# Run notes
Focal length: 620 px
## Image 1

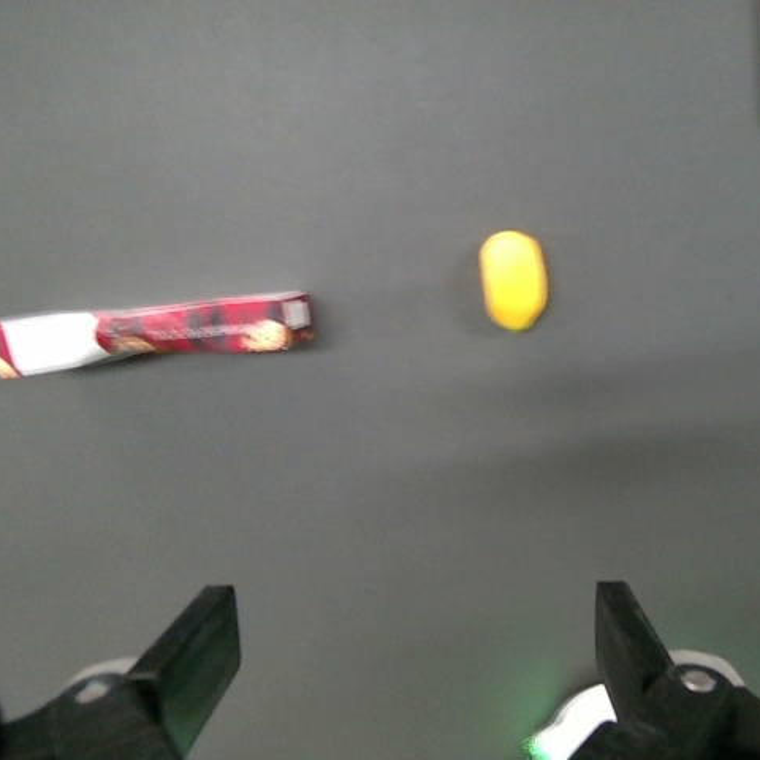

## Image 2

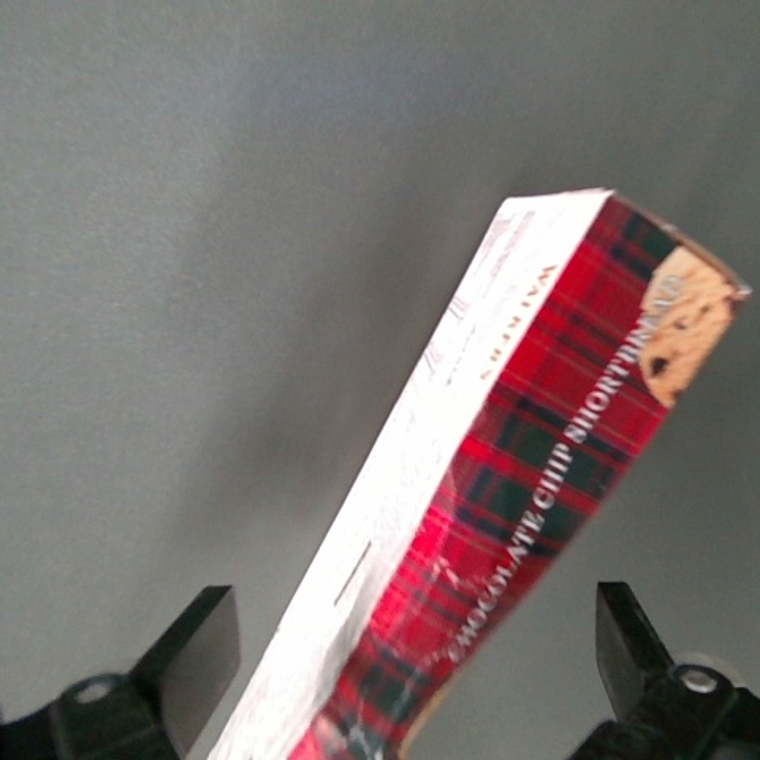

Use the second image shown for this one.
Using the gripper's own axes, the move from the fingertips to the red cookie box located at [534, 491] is 27 mm right, 38 mm up and 34 mm back.
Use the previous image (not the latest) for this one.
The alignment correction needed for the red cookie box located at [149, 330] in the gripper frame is 248 mm left and 41 mm up.
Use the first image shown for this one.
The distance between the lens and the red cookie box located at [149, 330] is 522 mm.
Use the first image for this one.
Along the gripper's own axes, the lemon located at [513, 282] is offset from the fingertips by 62 mm right, 81 mm up and 369 mm forward.
